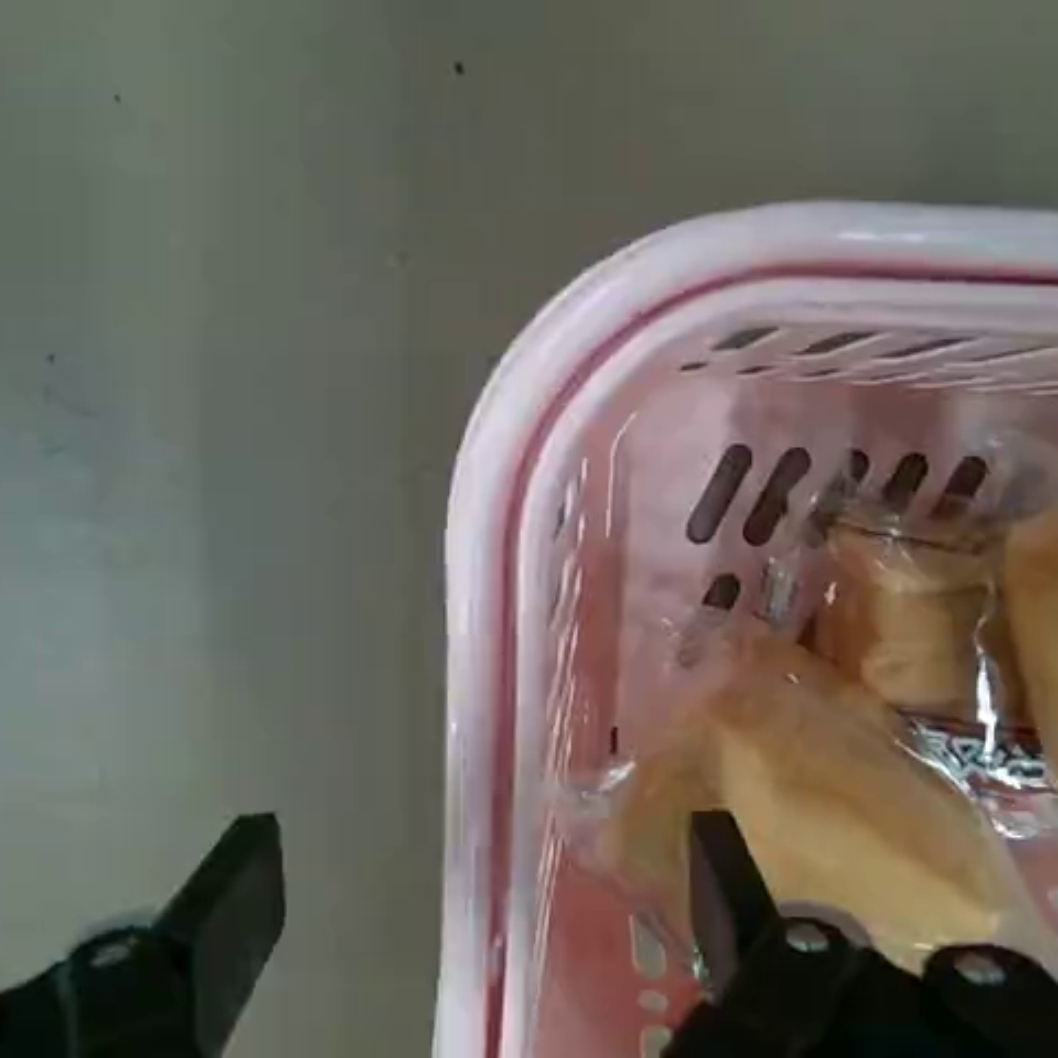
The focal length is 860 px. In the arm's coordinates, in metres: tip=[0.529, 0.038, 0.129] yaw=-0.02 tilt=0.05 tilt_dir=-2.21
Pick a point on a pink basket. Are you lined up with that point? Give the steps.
Pink basket: pixel (494, 642)
Where the gripper would land: (491, 831)
Offset right in the image ~ 0.003 m
Offset up in the image ~ 0.044 m
Image right, in the arm's axes = (cos(yaw), sin(yaw)) = (cos(-0.02), sin(-0.02)) = (1.000, -0.020)
Image up, in the arm's axes = (-sin(yaw), cos(yaw)) = (0.020, 1.000)
Move = offset right * image right + offset up * image up = 0.003 * (1.000, -0.020) + 0.044 * (0.020, 1.000) = (0.004, 0.044) m
Target = tip + move = (0.529, 0.038) + (0.004, 0.044) = (0.533, 0.082) m
Length of the move = sqrt(0.004**2 + 0.044**2) = 0.044 m
Lined up (within 0.02 m)? 0.044 >= 0.02, so no
